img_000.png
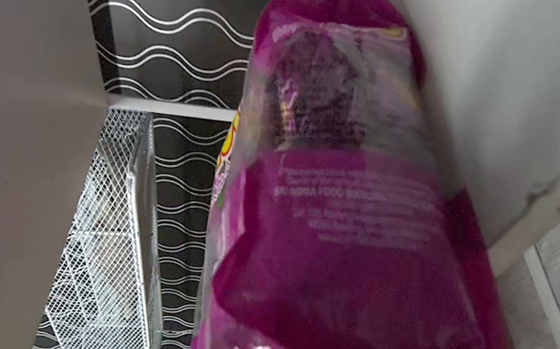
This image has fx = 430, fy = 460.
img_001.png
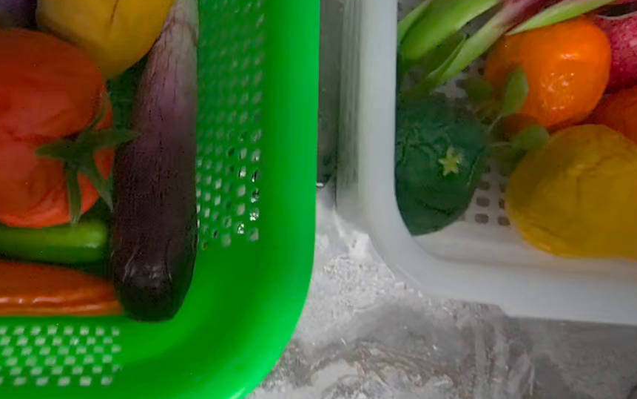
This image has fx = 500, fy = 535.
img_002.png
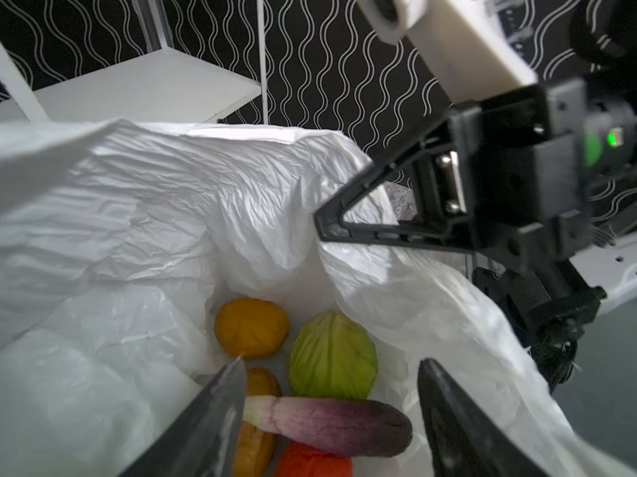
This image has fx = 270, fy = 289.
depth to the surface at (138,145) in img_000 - 368mm
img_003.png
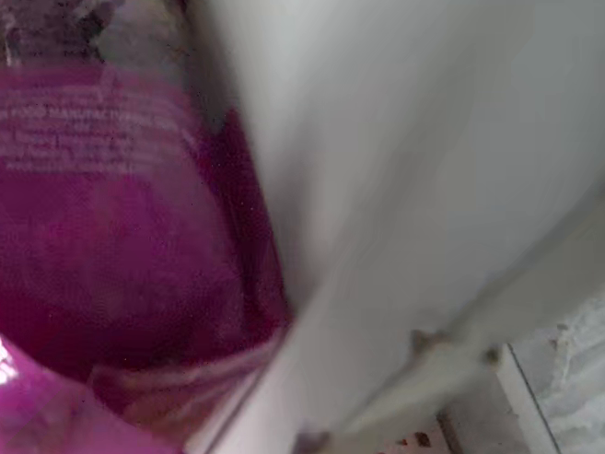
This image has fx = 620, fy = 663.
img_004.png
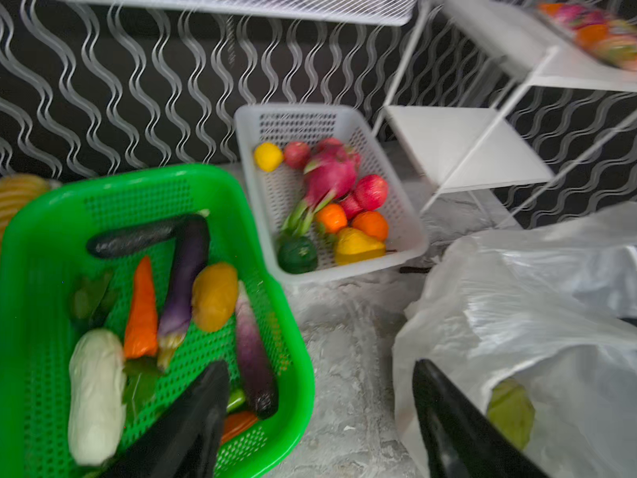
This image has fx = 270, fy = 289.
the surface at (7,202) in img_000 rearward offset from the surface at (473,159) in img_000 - 73mm
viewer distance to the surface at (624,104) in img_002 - 109mm
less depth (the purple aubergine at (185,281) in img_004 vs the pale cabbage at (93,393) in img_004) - the pale cabbage
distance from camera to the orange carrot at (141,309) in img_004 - 352mm
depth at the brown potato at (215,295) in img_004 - 354mm
